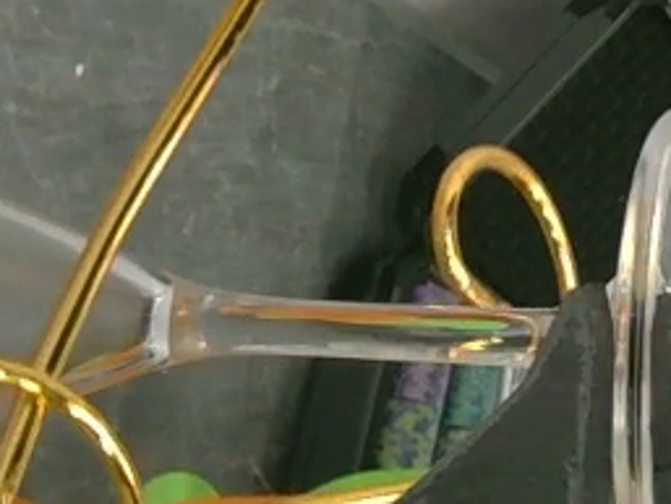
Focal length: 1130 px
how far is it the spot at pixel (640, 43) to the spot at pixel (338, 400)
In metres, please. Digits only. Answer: 0.273
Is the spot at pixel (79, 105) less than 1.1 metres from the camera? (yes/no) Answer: Yes
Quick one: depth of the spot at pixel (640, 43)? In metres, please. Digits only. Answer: 0.661
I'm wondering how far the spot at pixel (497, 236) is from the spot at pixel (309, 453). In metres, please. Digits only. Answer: 0.172
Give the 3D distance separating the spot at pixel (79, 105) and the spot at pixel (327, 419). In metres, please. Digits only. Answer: 0.209
